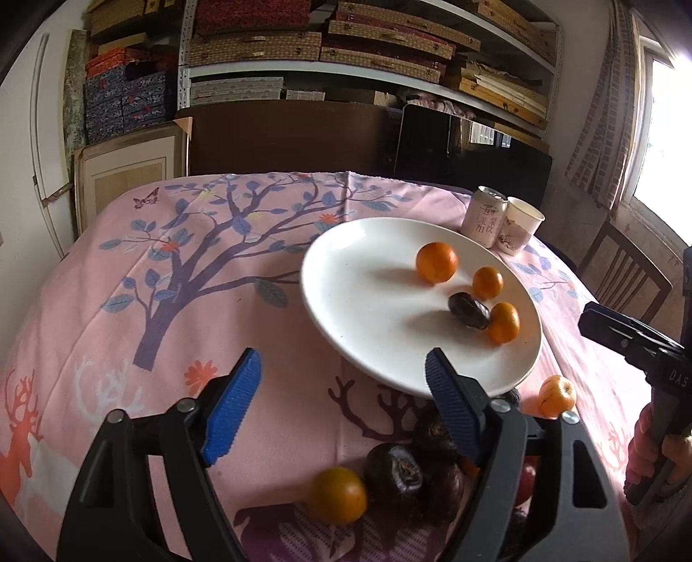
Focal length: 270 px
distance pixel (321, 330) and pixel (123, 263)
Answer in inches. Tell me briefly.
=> Taking depth into account, pixel (321, 330) and pixel (123, 263) are 10.8 inches apart.
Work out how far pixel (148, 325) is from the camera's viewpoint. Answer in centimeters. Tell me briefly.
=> The depth of pixel (148, 325) is 19.9 centimeters.
